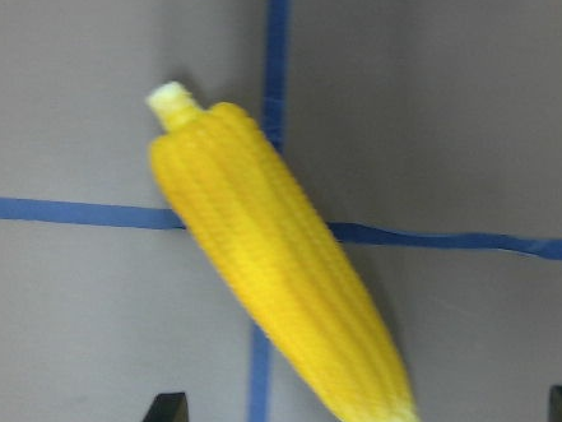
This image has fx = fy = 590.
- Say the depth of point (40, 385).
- I'd say 0.298 metres.
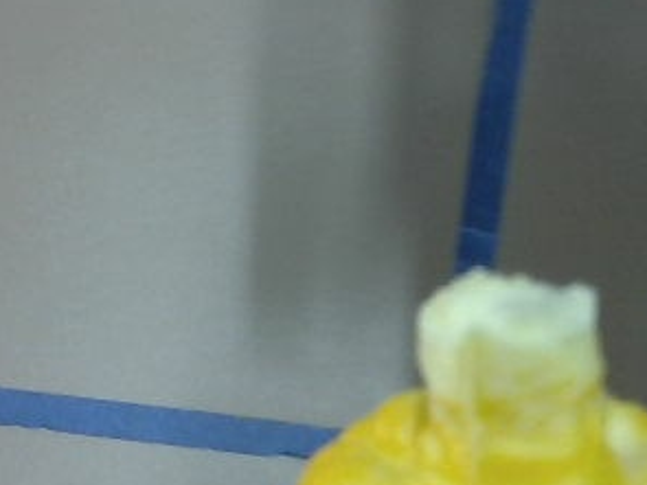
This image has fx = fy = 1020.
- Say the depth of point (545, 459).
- I'd say 0.116 metres.
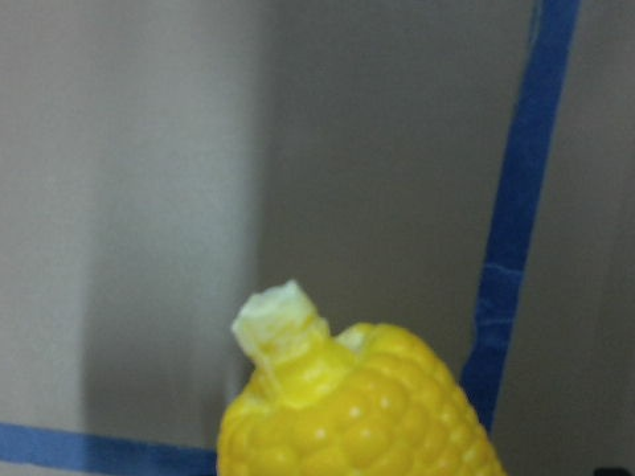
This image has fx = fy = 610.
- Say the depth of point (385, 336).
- I'd say 0.115 metres.
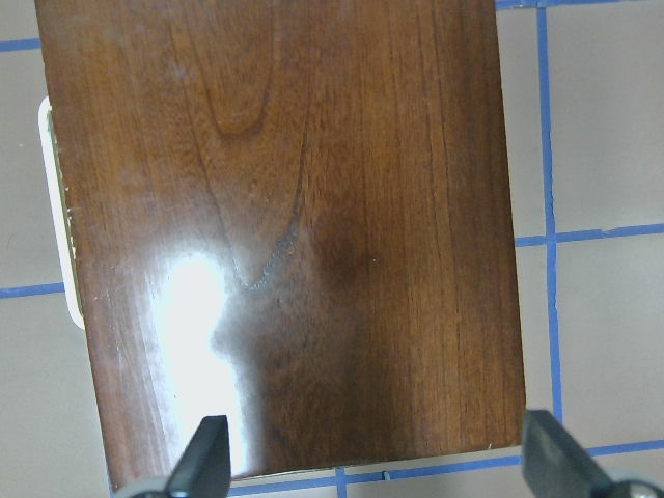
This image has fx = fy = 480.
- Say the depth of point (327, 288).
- I'd say 0.291 metres.
